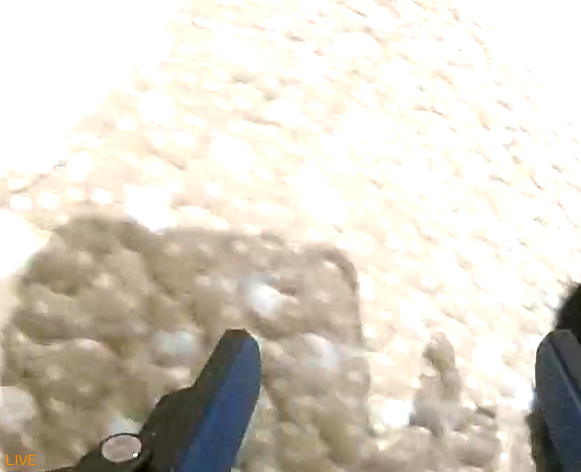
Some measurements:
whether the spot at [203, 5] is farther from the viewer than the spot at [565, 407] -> yes
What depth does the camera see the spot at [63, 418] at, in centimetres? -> 11.7 cm
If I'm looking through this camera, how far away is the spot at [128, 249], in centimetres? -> 13.5 cm
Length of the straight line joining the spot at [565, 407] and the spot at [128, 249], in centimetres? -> 10.7 cm
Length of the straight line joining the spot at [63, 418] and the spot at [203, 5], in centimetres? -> 13.6 cm
